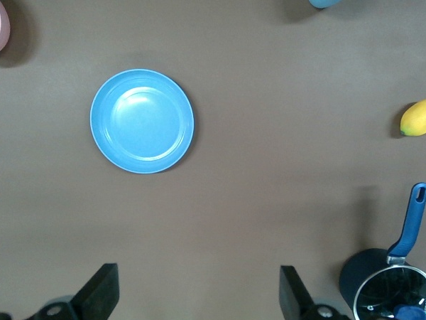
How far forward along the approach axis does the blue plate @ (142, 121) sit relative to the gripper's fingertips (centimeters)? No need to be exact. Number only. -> 40
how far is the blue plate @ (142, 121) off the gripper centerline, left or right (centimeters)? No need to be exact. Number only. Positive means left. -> 14
